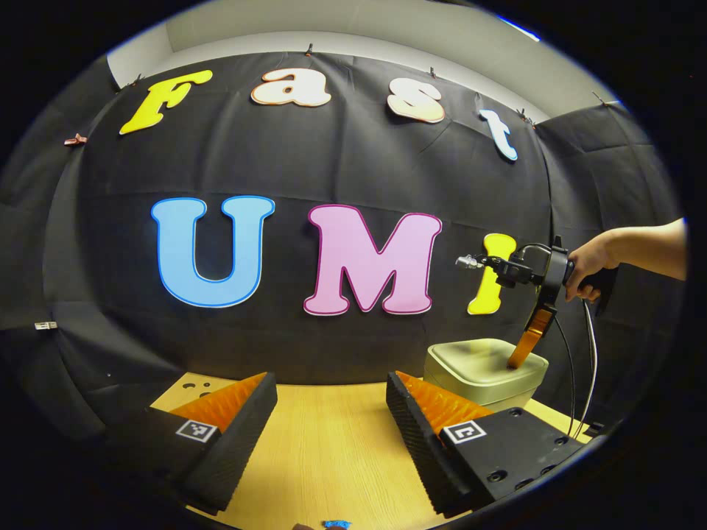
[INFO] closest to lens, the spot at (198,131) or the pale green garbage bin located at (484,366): The pale green garbage bin located at (484,366)
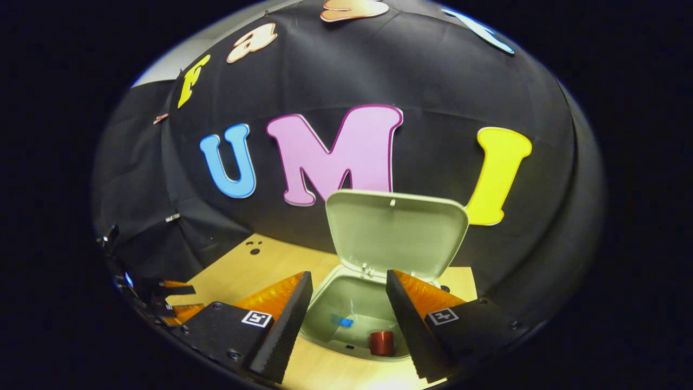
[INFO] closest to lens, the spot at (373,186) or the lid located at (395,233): The lid located at (395,233)
